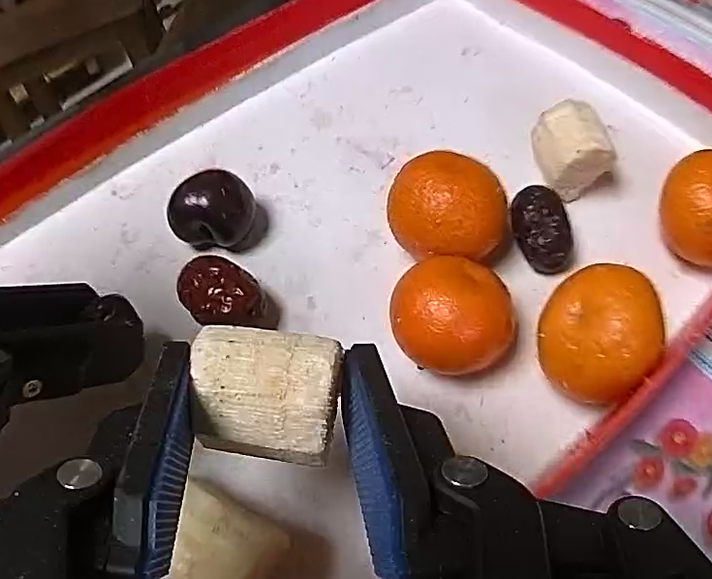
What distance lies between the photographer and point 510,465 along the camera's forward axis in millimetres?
153

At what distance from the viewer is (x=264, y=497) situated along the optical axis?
0.155m

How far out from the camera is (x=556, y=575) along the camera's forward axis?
73mm

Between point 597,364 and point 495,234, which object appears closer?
point 597,364

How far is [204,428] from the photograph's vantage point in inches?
4.36

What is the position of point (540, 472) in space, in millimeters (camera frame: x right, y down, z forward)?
(50, 50, 150)

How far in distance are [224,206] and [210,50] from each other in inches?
3.32

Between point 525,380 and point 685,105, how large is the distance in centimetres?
12.7

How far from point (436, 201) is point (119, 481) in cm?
11.6

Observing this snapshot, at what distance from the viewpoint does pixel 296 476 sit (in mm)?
158

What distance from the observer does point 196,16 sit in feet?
2.640

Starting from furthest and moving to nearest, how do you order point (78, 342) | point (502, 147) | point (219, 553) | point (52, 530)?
point (502, 147)
point (78, 342)
point (219, 553)
point (52, 530)

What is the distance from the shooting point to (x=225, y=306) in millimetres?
170

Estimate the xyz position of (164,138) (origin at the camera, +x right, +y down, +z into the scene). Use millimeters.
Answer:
(-80, -63, 236)

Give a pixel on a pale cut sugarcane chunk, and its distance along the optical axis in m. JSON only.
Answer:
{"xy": [263, 392], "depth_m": 0.108}

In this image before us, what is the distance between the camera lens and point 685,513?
140mm

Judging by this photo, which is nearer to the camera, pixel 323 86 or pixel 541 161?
pixel 541 161

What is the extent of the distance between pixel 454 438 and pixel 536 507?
3.20 inches

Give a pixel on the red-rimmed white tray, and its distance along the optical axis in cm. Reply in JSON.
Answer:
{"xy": [676, 111], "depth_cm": 20.2}
